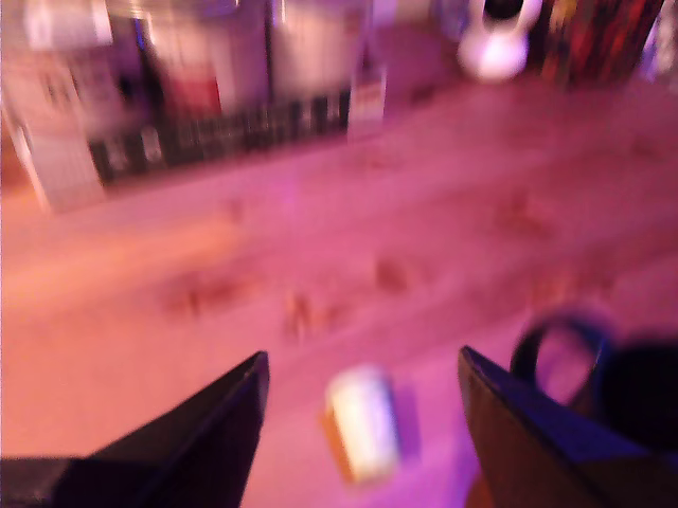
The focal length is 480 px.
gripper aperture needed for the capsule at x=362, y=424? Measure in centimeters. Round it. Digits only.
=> 3
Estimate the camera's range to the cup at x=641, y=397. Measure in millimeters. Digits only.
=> 190
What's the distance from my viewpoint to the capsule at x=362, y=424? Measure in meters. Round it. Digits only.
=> 0.22
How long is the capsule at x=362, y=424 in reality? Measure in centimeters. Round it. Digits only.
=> 6
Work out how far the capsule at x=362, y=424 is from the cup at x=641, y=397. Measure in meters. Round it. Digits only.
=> 0.12
